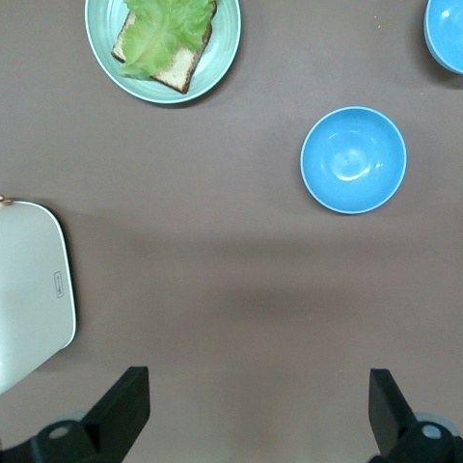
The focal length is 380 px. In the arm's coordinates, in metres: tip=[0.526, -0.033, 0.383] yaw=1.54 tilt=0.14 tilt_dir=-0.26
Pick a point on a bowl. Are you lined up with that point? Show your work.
Bowl: pixel (353, 153)
Where the gripper would land: (286, 218)
Gap right in the image: about 0.093 m
Gap up in the image: about 0.090 m
Image right, in the arm's axes = (cos(yaw), sin(yaw)) = (cos(1.54), sin(1.54)) = (0.031, 1.000)
Image up, in the arm's axes = (-sin(yaw), cos(yaw)) = (-1.000, 0.031)
Move = gap right * image right + gap up * image up = 0.093 * (0.031, 1.000) + 0.090 * (-1.000, 0.031) = (-0.087, 0.096) m
New position = tip + move = (0.526, -0.033) + (-0.087, 0.096) = (0.439, 0.063) m
Length of the move = sqrt((-0.087)^2 + 0.096^2) = 0.130 m
Lined up (within 0.02 m)? 0.130 >= 0.02, so no
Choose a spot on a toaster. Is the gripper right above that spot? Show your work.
Toaster: pixel (23, 293)
Where the gripper would land: (286, 218)
Gap right in the image: about -0.317 m
Gap up in the image: about -0.068 m
Image right, in the arm's axes = (cos(yaw), sin(yaw)) = (cos(1.54), sin(1.54)) = (0.031, 1.000)
Image up, in the arm's axes = (-sin(yaw), cos(yaw)) = (-1.000, 0.031)
Move = gap right * image right + gap up * image up = -0.317 * (0.031, 1.000) + (-0.068) * (-1.000, 0.031) = (0.058, -0.319) m
New position = tip + move = (0.526, -0.033) + (0.058, -0.319) = (0.584, -0.352) m
Length of the move = sqrt(0.058^2 + (-0.319)^2) = 0.324 m
Lined up (within 0.02 m)? 0.324 >= 0.02, so no
